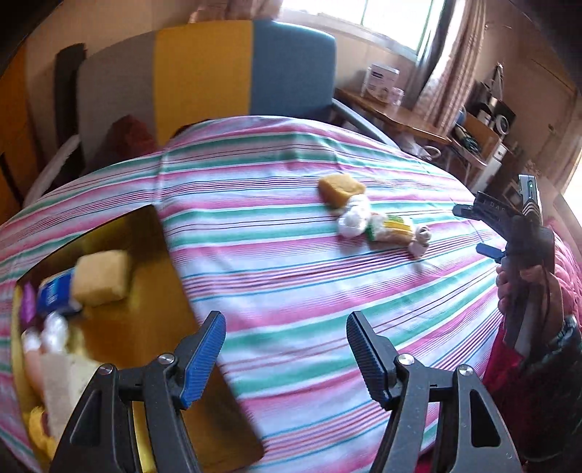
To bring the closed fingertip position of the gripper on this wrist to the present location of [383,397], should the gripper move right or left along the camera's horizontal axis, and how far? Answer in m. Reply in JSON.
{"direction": "right", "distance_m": 0.035}

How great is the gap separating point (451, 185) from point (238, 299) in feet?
2.32

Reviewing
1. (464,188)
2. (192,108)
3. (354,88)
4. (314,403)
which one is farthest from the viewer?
(354,88)

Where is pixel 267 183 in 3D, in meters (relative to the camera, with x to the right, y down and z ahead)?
(-0.032, -0.122, 0.370)

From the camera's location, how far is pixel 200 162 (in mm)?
378

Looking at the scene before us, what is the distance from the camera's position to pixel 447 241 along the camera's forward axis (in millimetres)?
371

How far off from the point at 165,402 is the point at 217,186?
0.34 metres

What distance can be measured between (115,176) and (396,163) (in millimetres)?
674

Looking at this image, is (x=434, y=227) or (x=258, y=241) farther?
(x=434, y=227)

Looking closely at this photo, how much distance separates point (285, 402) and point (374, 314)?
149mm

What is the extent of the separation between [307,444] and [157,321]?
19.9 cm

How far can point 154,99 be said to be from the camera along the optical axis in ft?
1.96

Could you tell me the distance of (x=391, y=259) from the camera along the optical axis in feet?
1.03

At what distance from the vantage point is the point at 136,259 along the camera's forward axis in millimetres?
244

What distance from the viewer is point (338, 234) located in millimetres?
328

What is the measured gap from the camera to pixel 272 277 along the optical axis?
0.26 meters

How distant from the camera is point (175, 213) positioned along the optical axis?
29.9 centimetres

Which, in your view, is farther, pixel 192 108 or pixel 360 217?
pixel 192 108

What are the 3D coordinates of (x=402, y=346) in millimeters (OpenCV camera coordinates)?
(142, 113, 229)

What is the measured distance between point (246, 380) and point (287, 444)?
0.249ft

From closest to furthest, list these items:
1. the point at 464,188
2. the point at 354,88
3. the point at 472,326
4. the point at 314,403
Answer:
the point at 314,403 < the point at 472,326 < the point at 464,188 < the point at 354,88

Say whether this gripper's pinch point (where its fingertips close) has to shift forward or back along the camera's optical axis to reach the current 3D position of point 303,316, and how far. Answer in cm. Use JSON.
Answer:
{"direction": "forward", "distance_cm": 10.9}

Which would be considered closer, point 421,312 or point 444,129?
point 421,312

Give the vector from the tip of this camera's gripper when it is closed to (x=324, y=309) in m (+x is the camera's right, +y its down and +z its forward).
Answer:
(0.044, 0.028, 0.119)

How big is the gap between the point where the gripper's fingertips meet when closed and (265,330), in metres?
0.10

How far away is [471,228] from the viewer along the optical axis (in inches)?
16.72

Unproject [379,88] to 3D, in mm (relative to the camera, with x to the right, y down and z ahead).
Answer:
(508, -897, 884)
